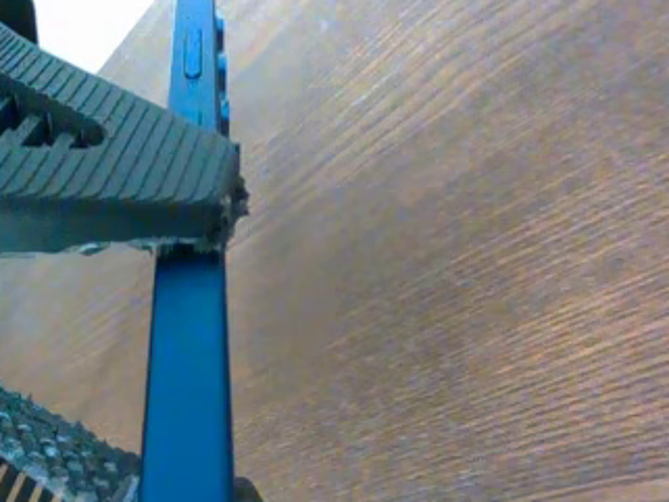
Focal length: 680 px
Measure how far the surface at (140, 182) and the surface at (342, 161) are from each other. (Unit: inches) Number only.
8.4
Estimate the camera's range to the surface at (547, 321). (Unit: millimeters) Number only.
198
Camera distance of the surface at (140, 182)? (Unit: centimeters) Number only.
6.9
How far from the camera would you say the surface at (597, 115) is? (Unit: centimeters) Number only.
20.8
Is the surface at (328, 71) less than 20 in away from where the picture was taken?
Yes.
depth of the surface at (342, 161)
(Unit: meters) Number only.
0.279
